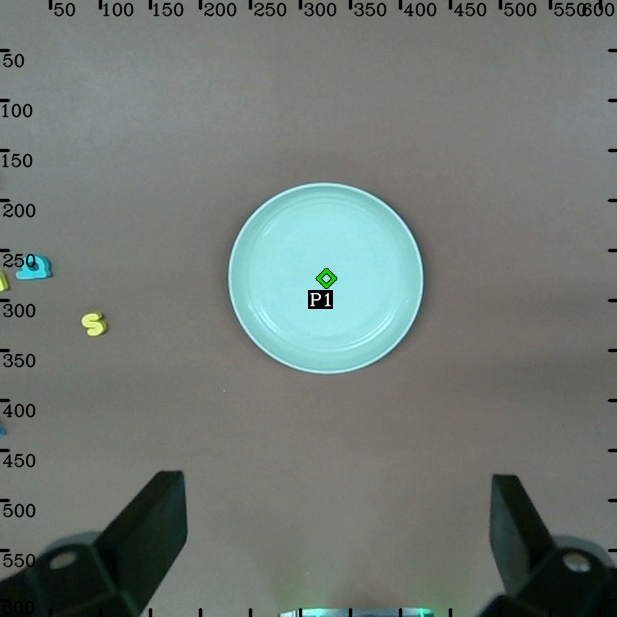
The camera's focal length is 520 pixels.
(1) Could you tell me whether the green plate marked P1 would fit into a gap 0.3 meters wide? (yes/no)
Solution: yes
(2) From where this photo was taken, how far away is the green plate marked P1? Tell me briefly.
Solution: 0.550 meters.
